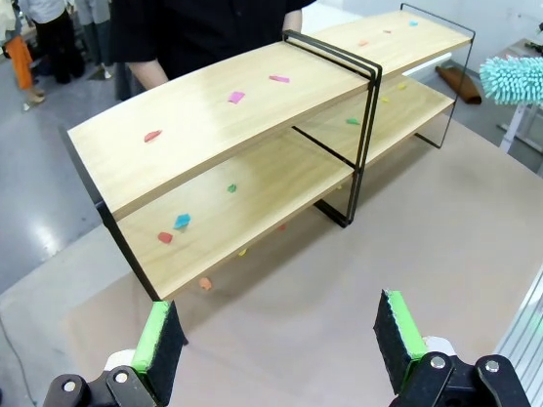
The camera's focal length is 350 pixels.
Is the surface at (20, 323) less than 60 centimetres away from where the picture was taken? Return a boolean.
False
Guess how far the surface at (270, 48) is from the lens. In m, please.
Depth: 0.552 metres.
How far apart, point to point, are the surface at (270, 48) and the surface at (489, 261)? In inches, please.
About 24.4 inches.
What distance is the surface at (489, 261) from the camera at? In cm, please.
66.1 centimetres from the camera.
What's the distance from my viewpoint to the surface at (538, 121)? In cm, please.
The camera is 246.6 centimetres from the surface at (538, 121).
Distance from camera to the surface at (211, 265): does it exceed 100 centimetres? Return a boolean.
False
